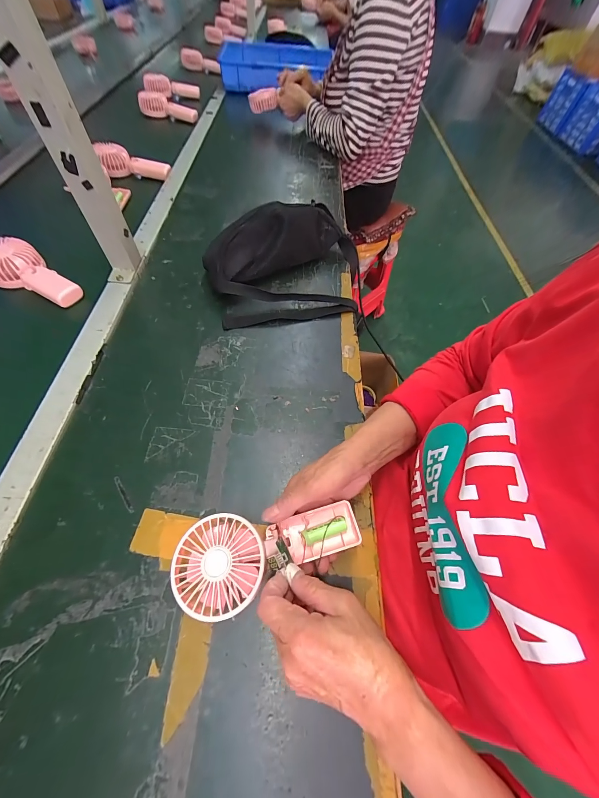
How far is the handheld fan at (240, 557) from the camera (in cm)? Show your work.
Edge pixels: (175, 600), (349, 501)
Physical size ≈ 20.1 cm
Size in the image = √((349 − 175)² + (600 − 501)²) = 200 px
Focal length ≈ 290 px
Depth = focal length × physical size / size in the image = 290 × 20.1 / 200 = 29.1 cm
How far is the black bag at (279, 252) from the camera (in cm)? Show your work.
Edge pixels: (203, 266), (358, 266)
Physical size ≈ 27.7 cm
Size in the image = 358 − 203 = 155 px
Depth = focal length × physical size / size in the image = 290 × 27.7 / 155 = 51.8 cm
